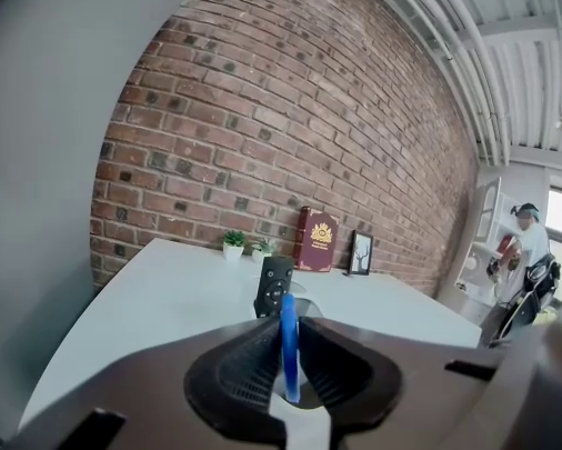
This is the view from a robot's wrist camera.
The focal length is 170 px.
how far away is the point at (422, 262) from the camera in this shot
The point at (422, 262) sits about 118.2 cm away.
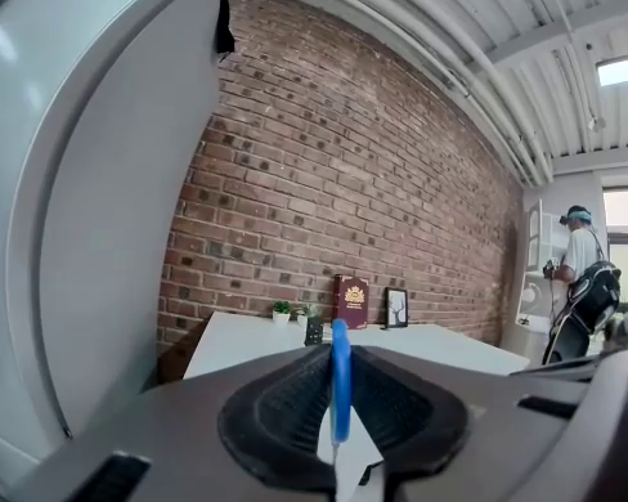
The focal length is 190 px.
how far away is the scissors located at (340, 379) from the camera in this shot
The scissors located at (340, 379) sits about 8.9 cm away.
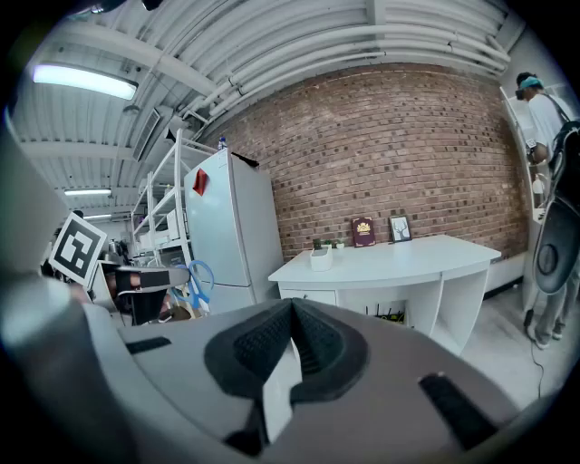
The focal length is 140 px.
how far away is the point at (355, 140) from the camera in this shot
The point at (355, 140) sits about 98.8 cm away.
